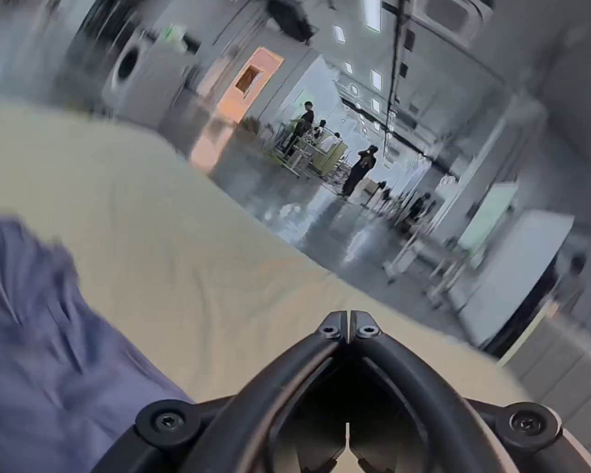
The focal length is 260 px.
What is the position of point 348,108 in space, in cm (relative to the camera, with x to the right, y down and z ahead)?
(145.7, -374.0, 691.9)

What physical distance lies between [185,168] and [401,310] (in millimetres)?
2132

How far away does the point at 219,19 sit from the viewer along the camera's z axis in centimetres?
555.5

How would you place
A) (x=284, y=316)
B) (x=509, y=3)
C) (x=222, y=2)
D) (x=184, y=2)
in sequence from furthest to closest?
1. (x=222, y=2)
2. (x=184, y=2)
3. (x=509, y=3)
4. (x=284, y=316)

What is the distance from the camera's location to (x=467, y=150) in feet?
19.380

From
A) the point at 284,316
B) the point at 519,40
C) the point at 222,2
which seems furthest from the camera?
the point at 222,2

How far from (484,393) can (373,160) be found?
6.673m

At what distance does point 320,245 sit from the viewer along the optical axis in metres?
2.801

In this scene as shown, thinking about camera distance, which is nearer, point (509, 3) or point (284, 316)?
point (284, 316)

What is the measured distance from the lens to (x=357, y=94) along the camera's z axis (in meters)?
6.763

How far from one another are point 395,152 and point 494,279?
495.9 cm

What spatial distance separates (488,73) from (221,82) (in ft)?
23.661

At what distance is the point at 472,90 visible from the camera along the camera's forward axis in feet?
16.609

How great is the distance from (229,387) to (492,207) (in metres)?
4.484

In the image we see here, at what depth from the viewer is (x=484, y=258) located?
327.6cm

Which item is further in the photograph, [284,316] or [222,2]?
[222,2]

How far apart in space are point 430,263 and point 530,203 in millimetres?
3506

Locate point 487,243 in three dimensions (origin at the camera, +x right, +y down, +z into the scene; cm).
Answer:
(294.9, 19.8, 334.2)

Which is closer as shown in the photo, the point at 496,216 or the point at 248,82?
the point at 496,216

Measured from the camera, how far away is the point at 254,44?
20.497 feet

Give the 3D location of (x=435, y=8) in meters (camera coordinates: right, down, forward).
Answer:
(1.645, -2.883, 2.097)

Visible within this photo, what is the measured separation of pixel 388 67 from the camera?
235.54 inches

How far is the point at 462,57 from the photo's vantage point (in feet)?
14.161
